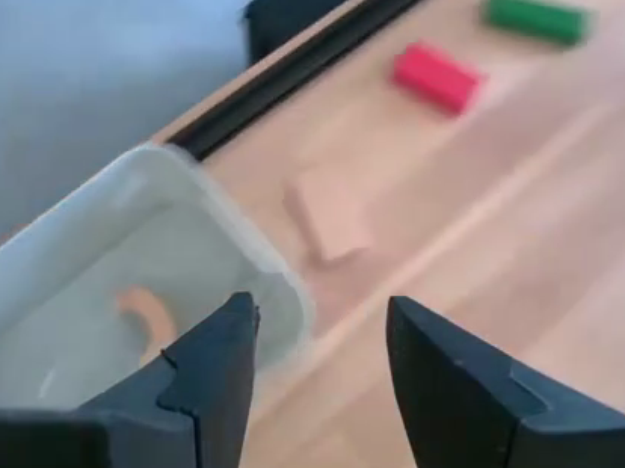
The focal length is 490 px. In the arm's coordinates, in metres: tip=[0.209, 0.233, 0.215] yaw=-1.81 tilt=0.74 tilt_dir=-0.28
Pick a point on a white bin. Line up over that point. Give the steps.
White bin: pixel (20, 341)
Spot straight below the gripper: (284, 395)
Error right in the image: about -0.172 m
Error up in the image: about 0.032 m
Image right, in the arm's axes = (cos(yaw), sin(yaw)) = (cos(-1.81), sin(-1.81)) = (-0.237, -0.972)
Image up, in the arm's axes = (-sin(yaw), cos(yaw)) = (0.972, -0.237)
Move = error right * image right + error up * image up = -0.172 * (-0.237, -0.972) + 0.032 * (0.972, -0.237) = (0.072, 0.160) m
Goal = tip + move = (0.209, 0.233) + (0.072, 0.160) = (0.281, 0.393) m
Distance to move = sqrt(0.072^2 + 0.160^2) = 0.175 m
Lined up before the move (within 0.02 m)? 0.175 >= 0.02, so no
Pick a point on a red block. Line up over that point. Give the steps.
Red block: pixel (429, 73)
Spot straight below the gripper: (284, 395)
Error right in the image: about 0.107 m
Error up in the image: about 0.222 m
Image right, in the arm's axes = (cos(yaw), sin(yaw)) = (cos(-1.81), sin(-1.81)) = (-0.237, -0.972)
Image up, in the arm's axes = (-sin(yaw), cos(yaw)) = (0.972, -0.237)
Move = error right * image right + error up * image up = 0.107 * (-0.237, -0.972) + 0.222 * (0.972, -0.237) = (0.190, -0.157) m
Goal = tip + move = (0.209, 0.233) + (0.190, -0.157) = (0.399, 0.076) m
Distance to move = sqrt(0.190^2 + (-0.157)^2) = 0.246 m
Lined up before the move (within 0.02 m)? 0.246 >= 0.02, so no
